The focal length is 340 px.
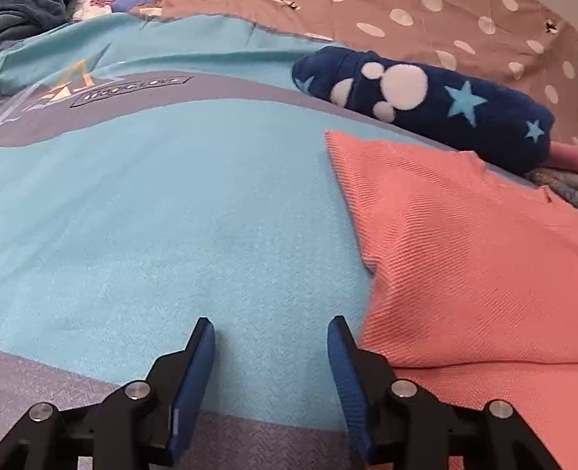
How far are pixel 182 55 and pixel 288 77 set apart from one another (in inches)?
6.87

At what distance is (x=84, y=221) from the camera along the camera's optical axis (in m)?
0.173

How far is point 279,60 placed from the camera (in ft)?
1.647

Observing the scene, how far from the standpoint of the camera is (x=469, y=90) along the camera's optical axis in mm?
344

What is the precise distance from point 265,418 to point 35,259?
0.528 feet

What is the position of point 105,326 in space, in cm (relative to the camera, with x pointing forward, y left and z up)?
(12.2, 7.6, -3.8)

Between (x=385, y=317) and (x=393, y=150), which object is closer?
(x=385, y=317)

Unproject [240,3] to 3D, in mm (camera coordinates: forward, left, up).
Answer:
(620, 102, 520)

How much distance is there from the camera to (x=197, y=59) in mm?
469

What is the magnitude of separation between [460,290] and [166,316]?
0.138 meters

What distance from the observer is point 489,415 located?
64mm

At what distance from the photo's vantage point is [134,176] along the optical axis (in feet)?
0.665

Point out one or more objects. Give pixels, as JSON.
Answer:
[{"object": "salmon-pink garment", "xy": [493, 268]}]

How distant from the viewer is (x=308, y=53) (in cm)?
51.7

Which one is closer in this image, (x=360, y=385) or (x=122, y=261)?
(x=360, y=385)

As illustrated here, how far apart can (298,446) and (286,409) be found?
15 mm

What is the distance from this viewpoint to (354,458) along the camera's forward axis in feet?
0.325

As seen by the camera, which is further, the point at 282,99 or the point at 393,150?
the point at 282,99
